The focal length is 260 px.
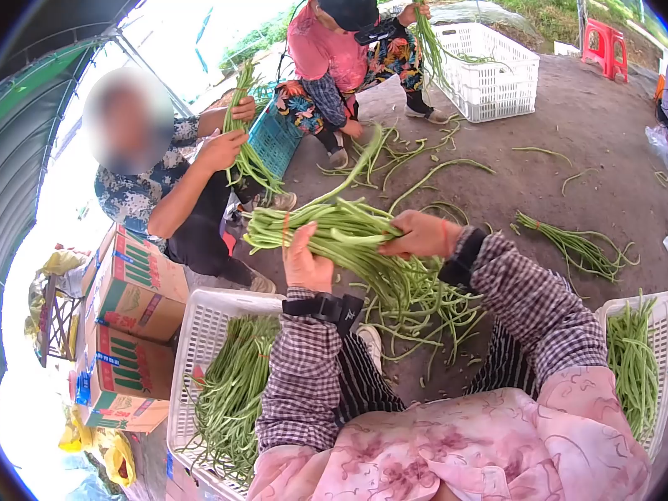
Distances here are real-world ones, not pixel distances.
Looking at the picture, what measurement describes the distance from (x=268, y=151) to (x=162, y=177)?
54.7 cm

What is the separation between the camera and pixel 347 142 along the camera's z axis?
111.4 centimetres

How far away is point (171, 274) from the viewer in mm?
1159

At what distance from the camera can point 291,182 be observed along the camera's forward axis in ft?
3.954

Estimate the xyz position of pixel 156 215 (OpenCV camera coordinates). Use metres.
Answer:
(-0.490, -0.098, 0.581)

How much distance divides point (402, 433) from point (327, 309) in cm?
19.2

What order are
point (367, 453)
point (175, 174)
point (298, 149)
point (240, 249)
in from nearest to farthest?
1. point (367, 453)
2. point (175, 174)
3. point (240, 249)
4. point (298, 149)

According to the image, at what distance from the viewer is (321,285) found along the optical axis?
0.349 meters

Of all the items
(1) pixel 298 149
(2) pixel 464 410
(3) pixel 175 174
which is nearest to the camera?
(2) pixel 464 410

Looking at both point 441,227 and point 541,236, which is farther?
point 541,236

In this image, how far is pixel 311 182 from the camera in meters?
1.141

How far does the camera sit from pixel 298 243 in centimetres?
34.4

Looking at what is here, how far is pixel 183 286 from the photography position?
3.832ft

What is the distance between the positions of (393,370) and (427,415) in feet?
1.395

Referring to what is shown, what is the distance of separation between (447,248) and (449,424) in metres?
0.226

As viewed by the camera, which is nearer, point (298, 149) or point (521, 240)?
point (521, 240)

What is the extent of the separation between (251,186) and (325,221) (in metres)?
0.754

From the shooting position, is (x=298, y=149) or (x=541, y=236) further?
(x=298, y=149)

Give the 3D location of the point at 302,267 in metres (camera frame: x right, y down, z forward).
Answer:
(-0.042, 0.023, 0.341)

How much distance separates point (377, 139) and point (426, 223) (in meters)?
0.900

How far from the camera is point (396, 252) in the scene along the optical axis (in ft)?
1.162

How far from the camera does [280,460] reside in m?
0.197

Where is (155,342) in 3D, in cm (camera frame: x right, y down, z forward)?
(-94.5, 47.9, 104.8)
